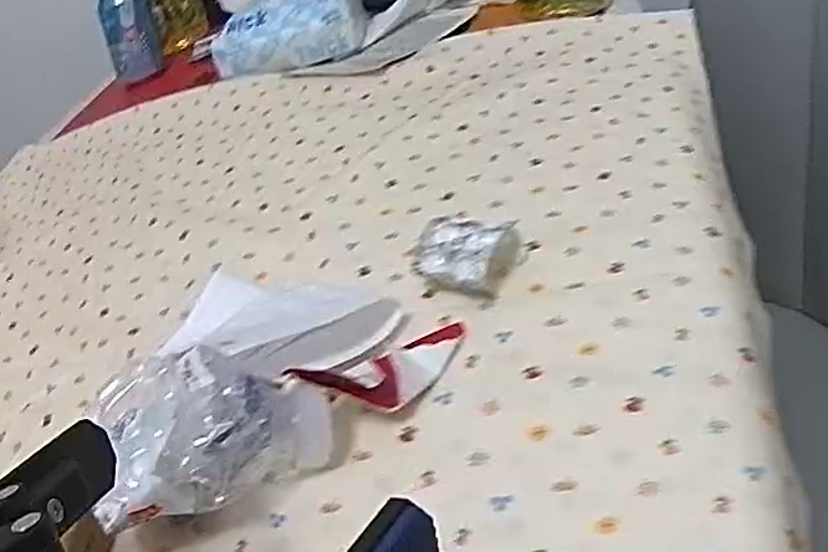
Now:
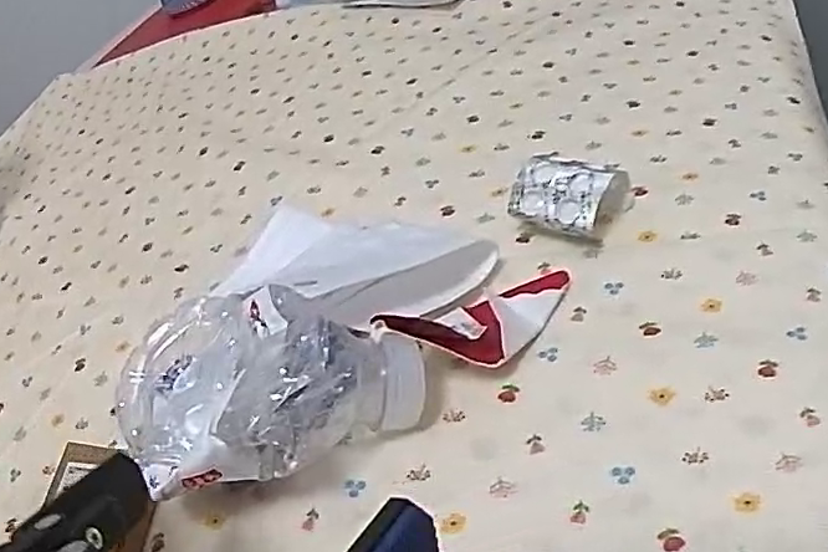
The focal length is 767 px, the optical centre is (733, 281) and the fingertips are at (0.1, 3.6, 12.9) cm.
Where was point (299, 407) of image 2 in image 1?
[226, 449]
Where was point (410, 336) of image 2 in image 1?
[320, 386]
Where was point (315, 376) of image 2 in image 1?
[237, 422]
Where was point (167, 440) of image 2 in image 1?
[117, 481]
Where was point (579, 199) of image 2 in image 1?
[471, 257]
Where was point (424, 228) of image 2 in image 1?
[341, 288]
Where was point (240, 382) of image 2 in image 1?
[174, 429]
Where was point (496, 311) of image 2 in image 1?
[396, 362]
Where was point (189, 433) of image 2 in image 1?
[135, 473]
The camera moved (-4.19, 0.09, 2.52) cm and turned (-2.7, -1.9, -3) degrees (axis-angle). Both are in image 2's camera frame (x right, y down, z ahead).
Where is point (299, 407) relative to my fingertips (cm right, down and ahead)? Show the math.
In image 1: (226, 449)
Lens distortion: too large to triangulate
Depth by eye: about 20.2 cm
Right of the camera: about -13.1 cm
Down from the camera: about 3.8 cm
From the fingertips = (right, down, depth) - fingertips = (-13.1, 3.8, 20.2) - (0.1, 3.6, 12.9) = (-13.2, 0.2, 7.3) cm
Would the fingertips close on that exact spot? no
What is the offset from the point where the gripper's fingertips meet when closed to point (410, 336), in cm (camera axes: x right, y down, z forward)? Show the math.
In image 1: (320, 386)
Lens distortion: too large to triangulate
Depth by eye: about 23.4 cm
Right of the camera: about -10.5 cm
Down from the camera: about 1.8 cm
From the fingertips = (right, down, depth) - fingertips = (-10.5, 1.8, 23.4) - (0.1, 3.6, 12.9) = (-10.6, -1.8, 10.5) cm
Would the fingertips close on that exact spot? no
